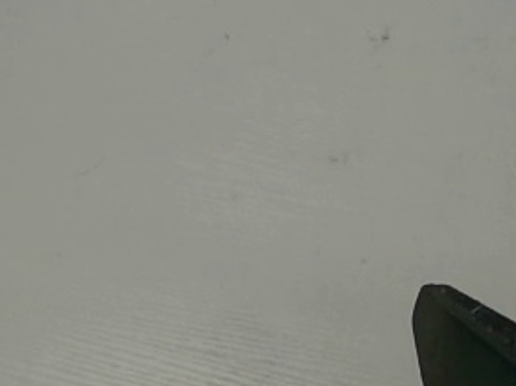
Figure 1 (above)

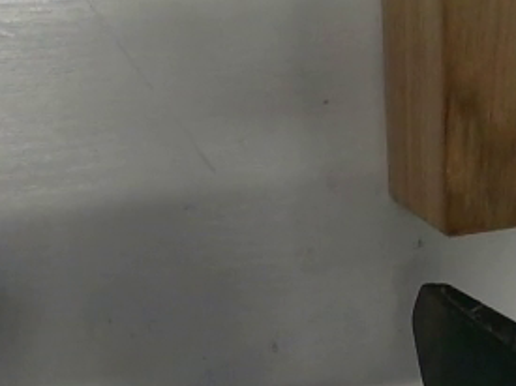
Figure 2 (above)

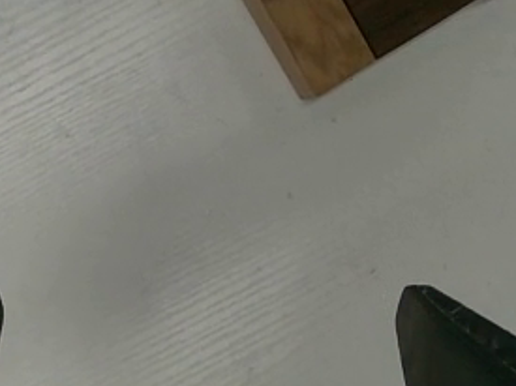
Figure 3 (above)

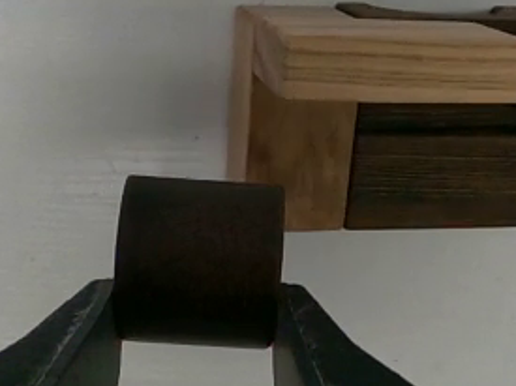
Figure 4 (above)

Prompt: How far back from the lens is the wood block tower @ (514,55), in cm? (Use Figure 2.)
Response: Somewhere near 12.4 cm.

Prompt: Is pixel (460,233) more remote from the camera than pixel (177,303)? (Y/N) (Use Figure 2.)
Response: N.

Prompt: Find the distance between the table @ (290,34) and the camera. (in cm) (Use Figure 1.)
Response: Looks like 43.7 cm.

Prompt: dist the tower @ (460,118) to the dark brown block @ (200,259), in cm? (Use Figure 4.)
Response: Around 10.2 cm, point to point.

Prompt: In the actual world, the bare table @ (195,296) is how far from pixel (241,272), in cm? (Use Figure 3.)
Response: Looks like 2.3 cm.

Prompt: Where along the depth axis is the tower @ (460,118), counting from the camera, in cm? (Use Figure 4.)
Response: 20.7 cm or so.

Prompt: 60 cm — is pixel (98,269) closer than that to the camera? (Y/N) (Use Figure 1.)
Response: Y.

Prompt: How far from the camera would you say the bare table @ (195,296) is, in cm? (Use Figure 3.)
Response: Around 33.0 cm.

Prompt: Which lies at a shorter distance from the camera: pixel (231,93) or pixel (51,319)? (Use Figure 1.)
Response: The nearer one is pixel (51,319).

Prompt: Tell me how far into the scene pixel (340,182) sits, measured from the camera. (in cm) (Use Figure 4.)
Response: The depth is 20.6 cm.

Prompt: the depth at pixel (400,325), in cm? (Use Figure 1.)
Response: Depth: 36.7 cm.

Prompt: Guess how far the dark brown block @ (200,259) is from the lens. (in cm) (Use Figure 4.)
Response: 13.6 cm from the camera.

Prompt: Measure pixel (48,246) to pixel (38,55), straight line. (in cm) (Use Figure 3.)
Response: It's about 8.2 cm.

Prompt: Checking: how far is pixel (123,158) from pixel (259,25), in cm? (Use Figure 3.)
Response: Looks like 8.3 cm.

